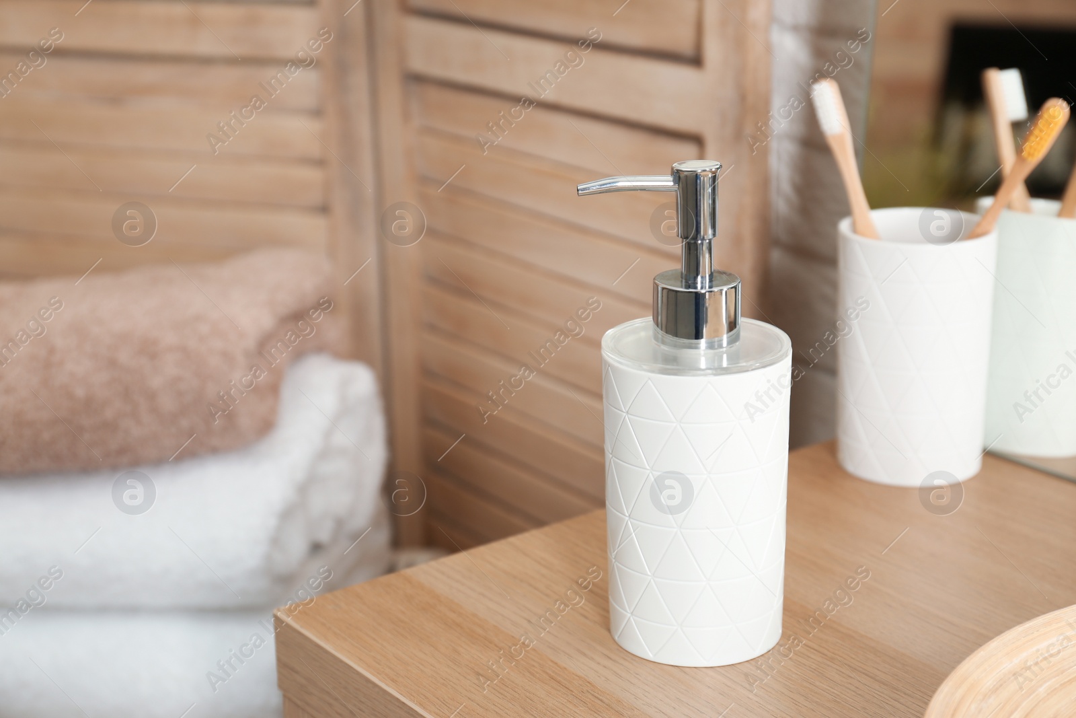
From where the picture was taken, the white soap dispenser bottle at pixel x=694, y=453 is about 22 in away.
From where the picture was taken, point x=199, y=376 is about 31 in away.
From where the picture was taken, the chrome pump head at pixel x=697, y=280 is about 22 in away.
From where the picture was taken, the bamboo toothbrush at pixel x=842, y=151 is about 26 in away.
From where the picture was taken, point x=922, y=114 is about 29 in away.
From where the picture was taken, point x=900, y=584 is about 24 in away.
